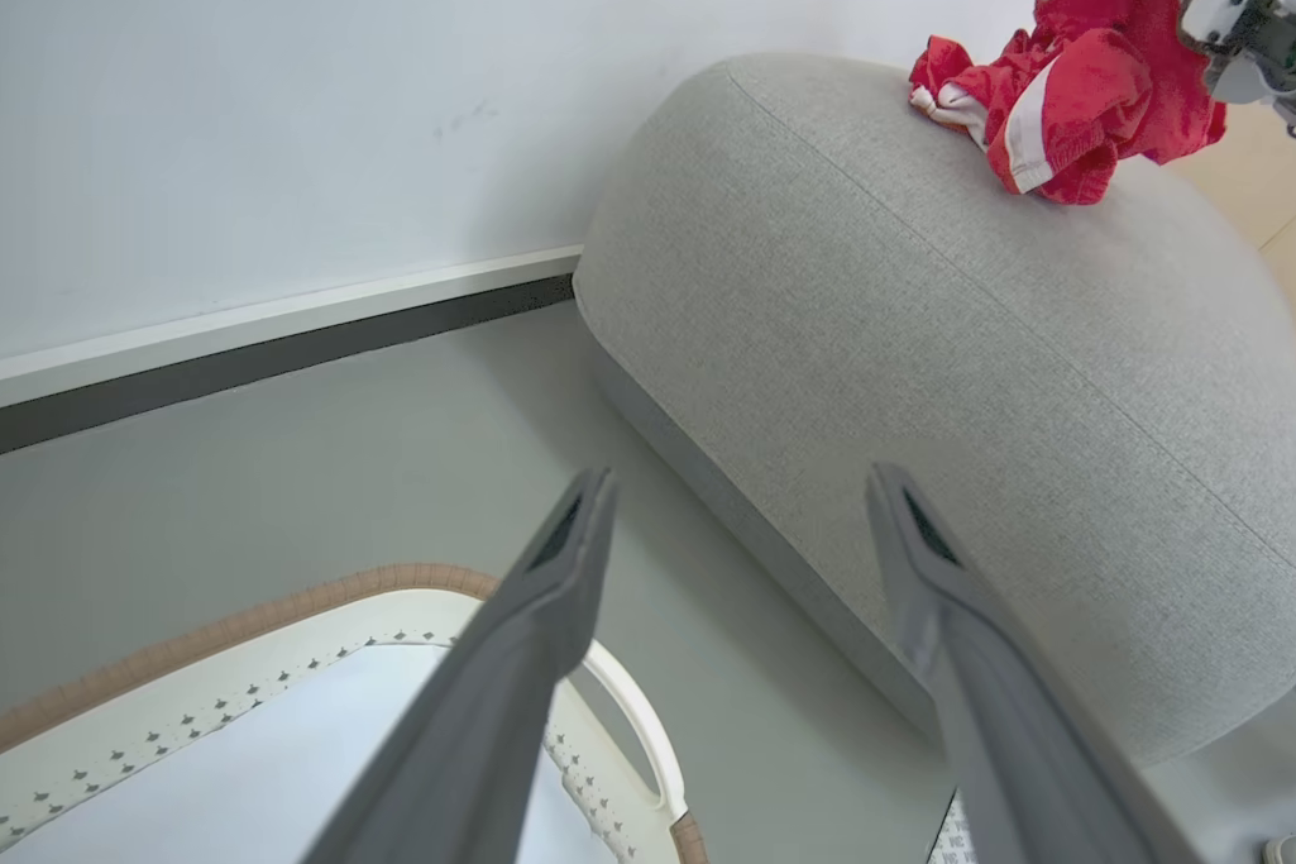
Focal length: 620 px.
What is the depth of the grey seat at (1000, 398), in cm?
38.2
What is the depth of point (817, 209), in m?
0.38
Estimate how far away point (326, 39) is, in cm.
34.8
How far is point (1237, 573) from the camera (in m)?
0.32
